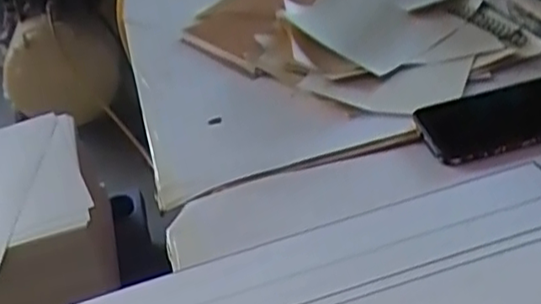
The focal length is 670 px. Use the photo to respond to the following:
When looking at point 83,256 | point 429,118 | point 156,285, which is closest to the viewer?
point 156,285

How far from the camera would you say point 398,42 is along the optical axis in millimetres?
773

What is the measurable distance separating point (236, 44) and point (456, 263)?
528mm

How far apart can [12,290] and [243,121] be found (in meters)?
0.603

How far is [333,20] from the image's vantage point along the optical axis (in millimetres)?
778

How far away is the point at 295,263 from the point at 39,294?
0.710 meters

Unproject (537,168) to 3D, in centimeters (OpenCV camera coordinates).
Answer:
(21.4, 1.4, 53.7)

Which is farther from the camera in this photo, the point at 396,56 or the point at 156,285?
the point at 396,56

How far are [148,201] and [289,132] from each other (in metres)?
0.964

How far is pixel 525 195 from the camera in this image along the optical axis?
1.645 feet

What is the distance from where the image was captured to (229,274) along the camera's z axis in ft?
1.594

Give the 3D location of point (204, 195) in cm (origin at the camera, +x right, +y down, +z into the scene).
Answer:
(-5.7, 3.7, 57.5)

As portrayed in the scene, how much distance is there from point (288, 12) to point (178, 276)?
1.262 ft

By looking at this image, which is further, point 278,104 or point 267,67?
point 267,67

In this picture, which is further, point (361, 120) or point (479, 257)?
point (361, 120)

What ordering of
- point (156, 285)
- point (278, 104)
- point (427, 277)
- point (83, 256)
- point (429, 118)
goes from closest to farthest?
point (427, 277) → point (156, 285) → point (429, 118) → point (278, 104) → point (83, 256)

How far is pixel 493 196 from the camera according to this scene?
50.7cm

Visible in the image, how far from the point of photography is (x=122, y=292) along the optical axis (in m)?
0.488

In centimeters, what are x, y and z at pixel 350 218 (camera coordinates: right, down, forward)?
(6.2, 5.2, 52.0)

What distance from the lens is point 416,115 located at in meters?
0.615

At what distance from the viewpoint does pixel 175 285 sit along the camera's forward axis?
0.479 metres

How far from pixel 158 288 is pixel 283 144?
238 millimetres

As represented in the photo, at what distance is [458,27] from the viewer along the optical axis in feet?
2.479
